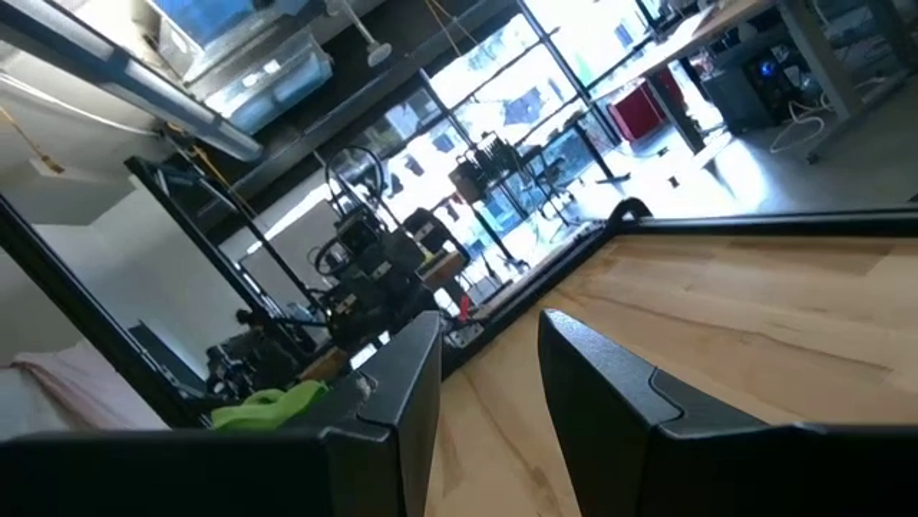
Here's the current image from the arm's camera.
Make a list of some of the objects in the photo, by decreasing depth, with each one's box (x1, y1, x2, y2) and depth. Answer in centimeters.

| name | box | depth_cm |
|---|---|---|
| red box | [608, 69, 684, 142] | 438.5 |
| black computer tower | [703, 50, 796, 134] | 317.2 |
| wooden desk | [610, 0, 918, 164] | 280.5 |
| pink cloth | [11, 340, 168, 429] | 280.1 |
| green cloth | [211, 381, 328, 431] | 56.7 |
| wooden desk | [427, 237, 918, 517] | 36.9 |

